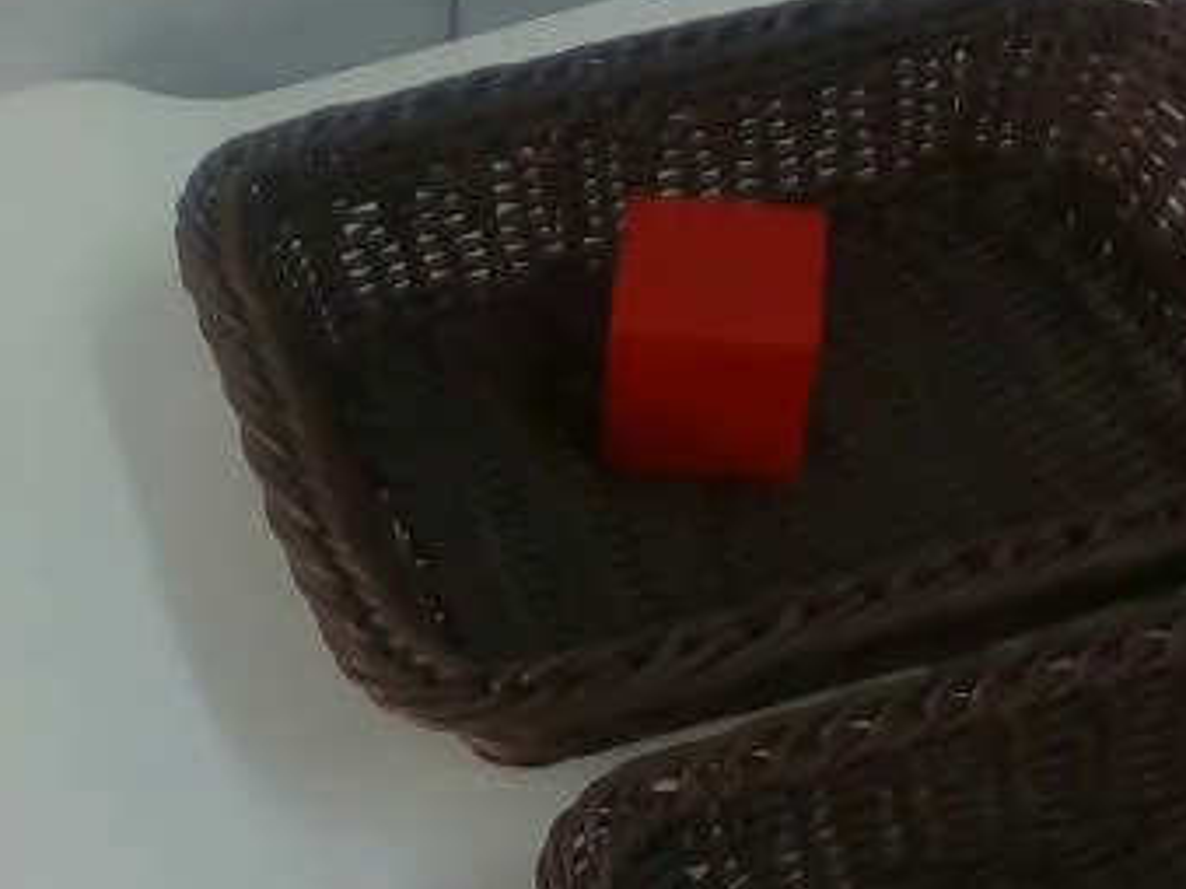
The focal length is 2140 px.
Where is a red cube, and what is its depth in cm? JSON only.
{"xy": [722, 285], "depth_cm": 51.6}
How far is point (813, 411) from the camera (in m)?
0.563
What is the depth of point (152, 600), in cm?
55.3
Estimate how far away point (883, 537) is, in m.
0.538
